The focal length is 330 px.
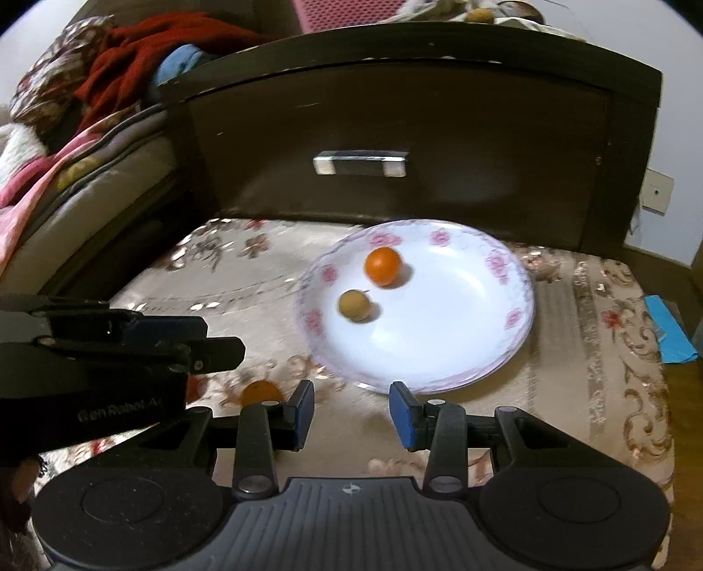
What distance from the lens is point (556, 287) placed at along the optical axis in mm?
253

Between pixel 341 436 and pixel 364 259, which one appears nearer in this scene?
pixel 341 436

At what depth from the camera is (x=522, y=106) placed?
7.81 inches

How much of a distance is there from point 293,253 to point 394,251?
123 mm

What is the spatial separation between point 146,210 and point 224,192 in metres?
0.12

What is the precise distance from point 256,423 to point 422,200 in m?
0.28

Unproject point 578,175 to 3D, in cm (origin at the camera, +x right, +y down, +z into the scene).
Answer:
(19.6, -11.6, 21.5)

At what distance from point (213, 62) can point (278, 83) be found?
88mm

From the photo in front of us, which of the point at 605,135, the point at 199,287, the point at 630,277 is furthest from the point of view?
the point at 199,287

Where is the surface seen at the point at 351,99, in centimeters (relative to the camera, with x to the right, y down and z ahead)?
(-0.2, -19.0, 25.1)

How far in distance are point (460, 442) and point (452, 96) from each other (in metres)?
0.26

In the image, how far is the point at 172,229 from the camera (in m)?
0.41

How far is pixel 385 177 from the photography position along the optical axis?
298mm

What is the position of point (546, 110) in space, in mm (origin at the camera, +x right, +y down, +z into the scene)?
(155, -160, 191)

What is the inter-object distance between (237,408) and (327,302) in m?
0.11

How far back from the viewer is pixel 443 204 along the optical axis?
29.5 cm

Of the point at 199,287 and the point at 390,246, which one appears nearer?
the point at 390,246

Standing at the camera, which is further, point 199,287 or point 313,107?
point 199,287

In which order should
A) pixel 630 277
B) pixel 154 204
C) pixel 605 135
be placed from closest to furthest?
pixel 605 135 → pixel 630 277 → pixel 154 204

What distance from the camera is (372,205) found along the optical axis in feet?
1.07

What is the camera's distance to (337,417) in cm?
21.1

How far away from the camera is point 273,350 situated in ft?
0.85

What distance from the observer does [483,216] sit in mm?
286
